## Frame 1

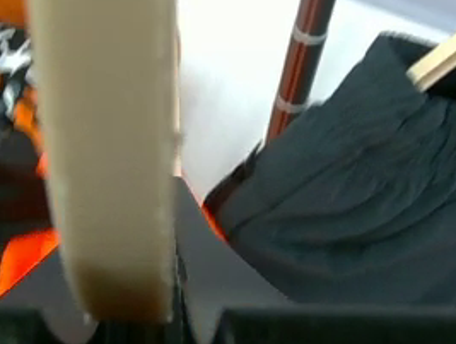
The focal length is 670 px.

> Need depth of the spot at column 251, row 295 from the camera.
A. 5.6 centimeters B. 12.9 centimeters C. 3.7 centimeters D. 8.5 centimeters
D. 8.5 centimeters
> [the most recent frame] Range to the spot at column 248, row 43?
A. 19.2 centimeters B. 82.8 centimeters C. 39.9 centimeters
B. 82.8 centimeters
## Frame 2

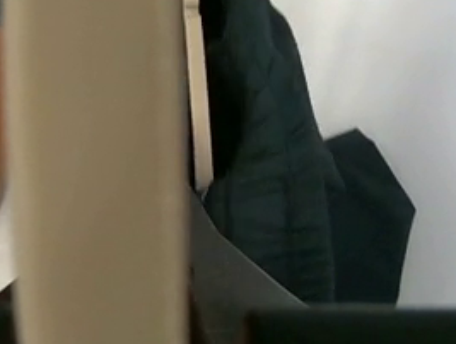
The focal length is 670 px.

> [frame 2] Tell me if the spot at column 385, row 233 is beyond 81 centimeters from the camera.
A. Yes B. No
B. No
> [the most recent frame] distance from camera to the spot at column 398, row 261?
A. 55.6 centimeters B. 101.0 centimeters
A. 55.6 centimeters
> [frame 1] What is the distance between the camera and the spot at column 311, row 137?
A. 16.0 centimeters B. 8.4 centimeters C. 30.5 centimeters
C. 30.5 centimeters
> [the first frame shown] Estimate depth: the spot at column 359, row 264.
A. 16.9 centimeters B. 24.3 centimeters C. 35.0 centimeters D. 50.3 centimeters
C. 35.0 centimeters
